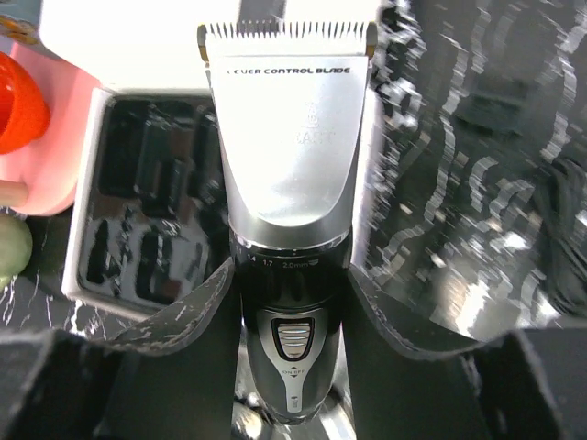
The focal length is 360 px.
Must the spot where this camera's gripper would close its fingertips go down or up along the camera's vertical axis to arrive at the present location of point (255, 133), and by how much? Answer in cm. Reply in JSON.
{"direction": "up", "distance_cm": 4.2}

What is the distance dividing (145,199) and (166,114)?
8.2 centimetres

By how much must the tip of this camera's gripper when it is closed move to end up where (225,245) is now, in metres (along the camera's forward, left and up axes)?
(0.148, 0.058, 0.002)

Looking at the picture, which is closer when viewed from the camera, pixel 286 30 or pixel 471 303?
pixel 286 30

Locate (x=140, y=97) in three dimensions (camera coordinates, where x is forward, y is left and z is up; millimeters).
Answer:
(340, 149, 121)

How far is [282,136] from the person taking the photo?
9.0 centimetres

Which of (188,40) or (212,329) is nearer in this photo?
(212,329)

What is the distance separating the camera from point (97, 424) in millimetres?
29

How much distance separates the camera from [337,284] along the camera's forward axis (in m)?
0.12

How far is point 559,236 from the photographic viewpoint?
254mm

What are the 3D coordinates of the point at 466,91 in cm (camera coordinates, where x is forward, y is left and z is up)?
(28.4, -13.5, 10.6)

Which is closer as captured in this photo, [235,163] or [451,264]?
[235,163]

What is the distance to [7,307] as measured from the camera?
464 millimetres

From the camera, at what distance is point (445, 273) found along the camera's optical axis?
0.922 feet

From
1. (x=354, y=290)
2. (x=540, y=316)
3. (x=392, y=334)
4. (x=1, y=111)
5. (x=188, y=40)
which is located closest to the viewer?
(x=392, y=334)

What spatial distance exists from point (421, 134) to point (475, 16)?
0.10 meters

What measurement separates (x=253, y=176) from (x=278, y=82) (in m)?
0.02

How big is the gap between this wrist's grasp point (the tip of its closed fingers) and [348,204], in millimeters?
56

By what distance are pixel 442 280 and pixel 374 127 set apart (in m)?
0.14

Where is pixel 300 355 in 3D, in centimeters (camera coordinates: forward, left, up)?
(12.5, -0.1, -4.6)

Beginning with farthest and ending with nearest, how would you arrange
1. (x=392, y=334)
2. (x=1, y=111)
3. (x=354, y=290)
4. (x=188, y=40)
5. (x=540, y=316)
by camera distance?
1. (x=1, y=111)
2. (x=188, y=40)
3. (x=540, y=316)
4. (x=354, y=290)
5. (x=392, y=334)

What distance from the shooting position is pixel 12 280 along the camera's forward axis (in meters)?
0.47

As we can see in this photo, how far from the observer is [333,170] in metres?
0.09

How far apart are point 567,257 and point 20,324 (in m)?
0.59

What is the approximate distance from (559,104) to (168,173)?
0.32m

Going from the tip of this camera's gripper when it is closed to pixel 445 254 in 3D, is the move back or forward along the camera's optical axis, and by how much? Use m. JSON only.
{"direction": "forward", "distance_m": 0.133}

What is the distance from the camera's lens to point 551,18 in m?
0.27
